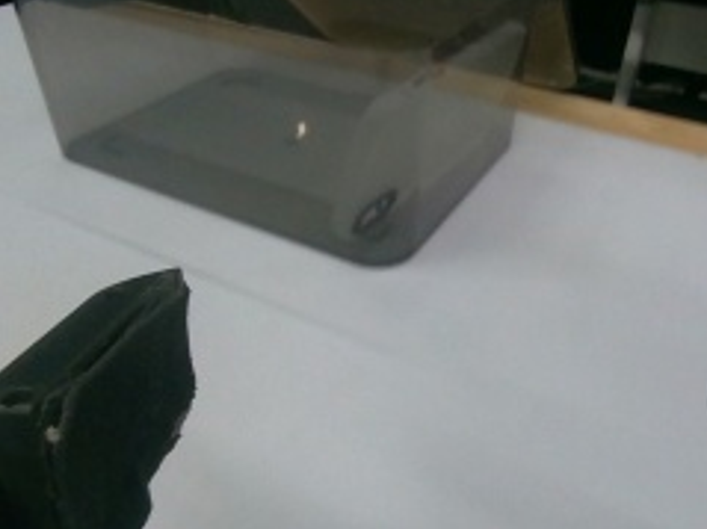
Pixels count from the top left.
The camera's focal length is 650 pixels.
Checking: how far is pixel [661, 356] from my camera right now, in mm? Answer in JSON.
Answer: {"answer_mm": 244}
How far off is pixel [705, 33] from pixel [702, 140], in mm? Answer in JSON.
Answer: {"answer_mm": 1310}
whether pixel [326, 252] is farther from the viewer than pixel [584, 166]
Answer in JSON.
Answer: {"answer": false}
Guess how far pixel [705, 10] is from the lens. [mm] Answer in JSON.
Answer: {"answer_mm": 1477}
